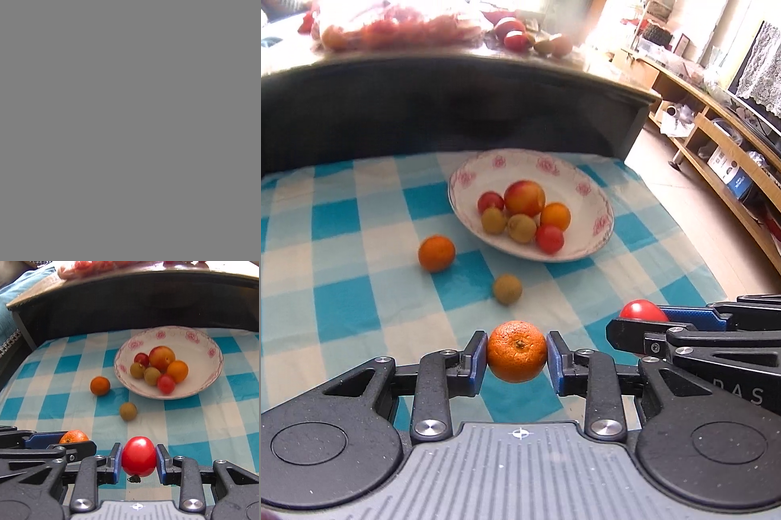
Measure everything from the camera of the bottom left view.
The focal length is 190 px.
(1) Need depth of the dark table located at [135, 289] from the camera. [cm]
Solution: 32.5 centimetres
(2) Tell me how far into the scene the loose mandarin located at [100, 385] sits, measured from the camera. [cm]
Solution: 29.9 centimetres
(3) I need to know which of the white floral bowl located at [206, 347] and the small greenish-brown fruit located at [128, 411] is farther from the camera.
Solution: the white floral bowl
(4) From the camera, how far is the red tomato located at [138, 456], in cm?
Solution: 12.8 centimetres
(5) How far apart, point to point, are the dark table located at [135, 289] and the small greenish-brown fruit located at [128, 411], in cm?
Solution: 24.5 centimetres
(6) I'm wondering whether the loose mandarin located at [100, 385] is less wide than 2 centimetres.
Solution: no
